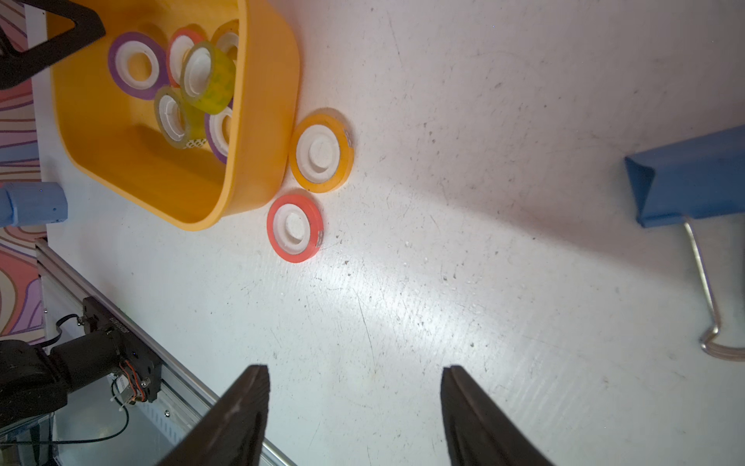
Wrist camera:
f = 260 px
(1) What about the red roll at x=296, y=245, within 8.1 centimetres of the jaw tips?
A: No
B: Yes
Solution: A
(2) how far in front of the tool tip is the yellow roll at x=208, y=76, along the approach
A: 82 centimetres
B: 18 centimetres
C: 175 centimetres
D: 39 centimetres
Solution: B
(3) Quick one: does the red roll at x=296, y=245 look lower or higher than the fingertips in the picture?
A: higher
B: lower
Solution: A
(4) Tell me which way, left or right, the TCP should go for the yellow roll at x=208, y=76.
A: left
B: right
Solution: A
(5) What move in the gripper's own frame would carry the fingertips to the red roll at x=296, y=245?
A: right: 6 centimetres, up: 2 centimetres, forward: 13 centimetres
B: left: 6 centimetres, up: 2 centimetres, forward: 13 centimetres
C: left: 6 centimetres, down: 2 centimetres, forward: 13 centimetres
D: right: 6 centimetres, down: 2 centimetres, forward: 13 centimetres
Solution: C
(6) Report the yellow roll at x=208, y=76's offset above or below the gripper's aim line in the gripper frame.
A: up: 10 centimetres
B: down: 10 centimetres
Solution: A
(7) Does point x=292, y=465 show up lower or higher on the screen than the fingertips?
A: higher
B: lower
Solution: B
